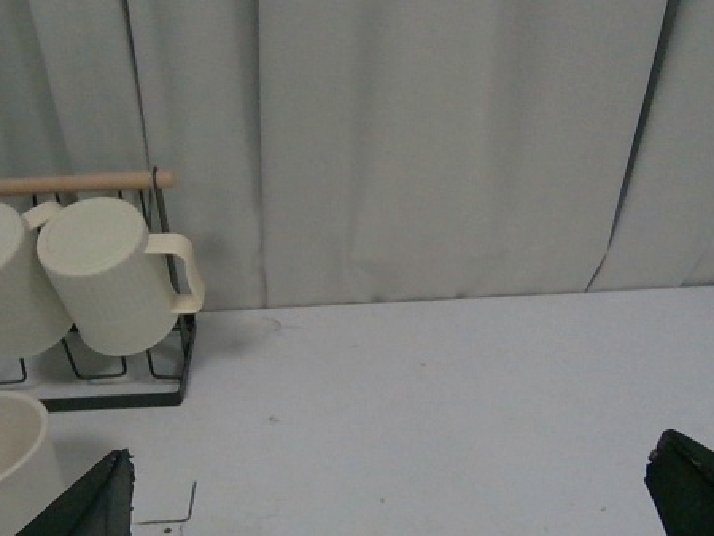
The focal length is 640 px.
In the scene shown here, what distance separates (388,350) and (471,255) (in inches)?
5.14

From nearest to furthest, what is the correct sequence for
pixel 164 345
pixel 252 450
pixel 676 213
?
pixel 252 450
pixel 164 345
pixel 676 213

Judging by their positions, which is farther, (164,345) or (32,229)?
(164,345)

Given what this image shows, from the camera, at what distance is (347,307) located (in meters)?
0.652

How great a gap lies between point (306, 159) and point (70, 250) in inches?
8.46

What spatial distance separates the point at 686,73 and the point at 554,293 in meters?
0.239

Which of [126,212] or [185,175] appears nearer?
[126,212]

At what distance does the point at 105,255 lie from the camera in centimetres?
41.3

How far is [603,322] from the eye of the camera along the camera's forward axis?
2.082 feet

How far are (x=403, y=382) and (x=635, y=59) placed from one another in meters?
0.320

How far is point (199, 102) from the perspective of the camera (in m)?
0.513

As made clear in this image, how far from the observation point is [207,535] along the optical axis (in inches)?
15.37

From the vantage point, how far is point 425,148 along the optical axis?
0.559 metres

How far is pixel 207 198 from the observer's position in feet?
1.843

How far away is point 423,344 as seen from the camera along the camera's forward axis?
1.954 ft

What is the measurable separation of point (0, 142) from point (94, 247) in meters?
0.177

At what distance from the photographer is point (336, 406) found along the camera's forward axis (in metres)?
0.511

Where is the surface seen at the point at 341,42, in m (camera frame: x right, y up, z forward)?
(-0.013, 0.173, 0.498)

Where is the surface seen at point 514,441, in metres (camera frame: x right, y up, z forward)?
(0.118, -0.131, 0.477)

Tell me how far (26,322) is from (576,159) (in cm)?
47.1

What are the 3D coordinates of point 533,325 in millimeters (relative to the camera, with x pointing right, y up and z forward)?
(171, -57, 627)

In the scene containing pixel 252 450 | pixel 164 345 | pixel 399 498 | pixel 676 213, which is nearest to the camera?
pixel 399 498

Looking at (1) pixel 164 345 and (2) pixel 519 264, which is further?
(2) pixel 519 264
